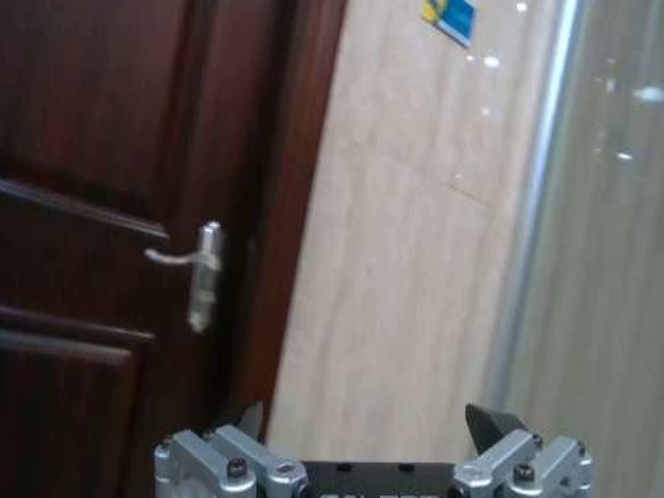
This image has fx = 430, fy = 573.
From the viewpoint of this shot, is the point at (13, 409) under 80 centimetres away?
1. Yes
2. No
1
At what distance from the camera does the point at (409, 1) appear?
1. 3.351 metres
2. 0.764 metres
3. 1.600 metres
2
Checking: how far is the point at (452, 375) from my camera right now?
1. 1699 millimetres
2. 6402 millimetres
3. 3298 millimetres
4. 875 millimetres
4
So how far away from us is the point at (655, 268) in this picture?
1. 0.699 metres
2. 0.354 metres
1
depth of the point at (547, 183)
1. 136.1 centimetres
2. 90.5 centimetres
2
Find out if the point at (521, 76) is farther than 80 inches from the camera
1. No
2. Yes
1
